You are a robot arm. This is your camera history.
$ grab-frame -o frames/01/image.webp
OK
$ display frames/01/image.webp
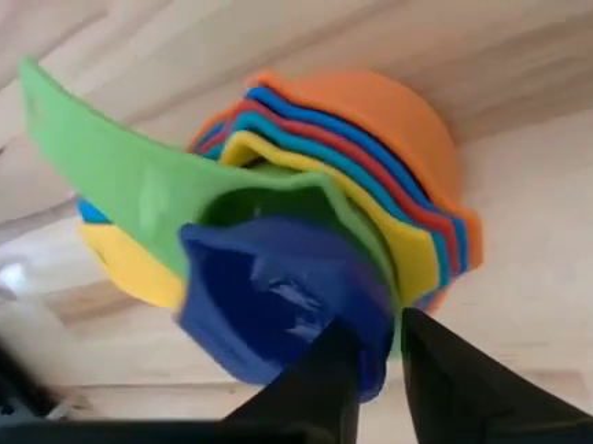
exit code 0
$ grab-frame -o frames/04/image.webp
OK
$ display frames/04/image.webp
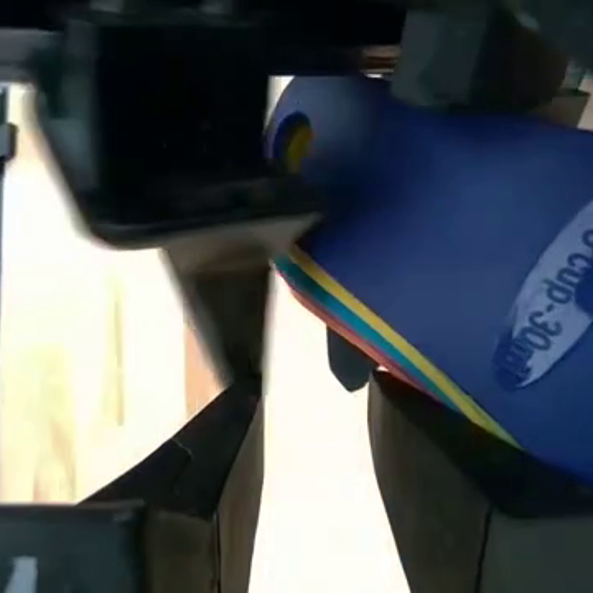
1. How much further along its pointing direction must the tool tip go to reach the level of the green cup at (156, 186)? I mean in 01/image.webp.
0.8 inches.
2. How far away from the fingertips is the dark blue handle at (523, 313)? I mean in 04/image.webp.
1.8 inches.
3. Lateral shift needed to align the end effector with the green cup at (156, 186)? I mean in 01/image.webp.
2.4 inches to the left.
